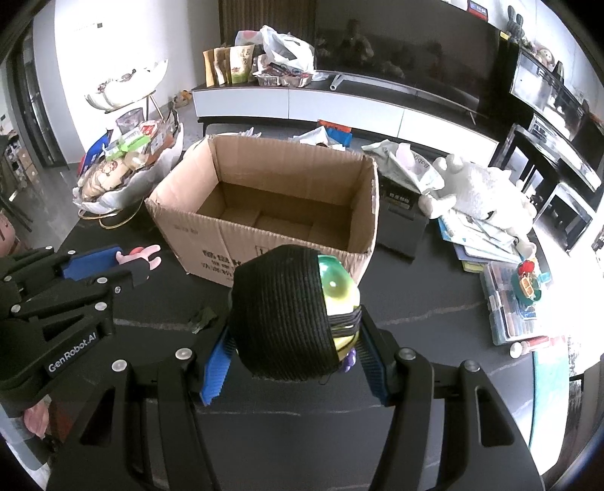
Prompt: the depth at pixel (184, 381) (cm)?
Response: 5.9 centimeters

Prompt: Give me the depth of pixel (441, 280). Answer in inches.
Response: 12.9 inches

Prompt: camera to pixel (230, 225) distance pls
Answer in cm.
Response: 18.9 centimeters

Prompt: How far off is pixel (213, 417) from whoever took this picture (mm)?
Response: 210 millimeters

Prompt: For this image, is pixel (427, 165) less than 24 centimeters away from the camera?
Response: No

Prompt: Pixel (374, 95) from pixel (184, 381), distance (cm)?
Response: 142.5 centimeters

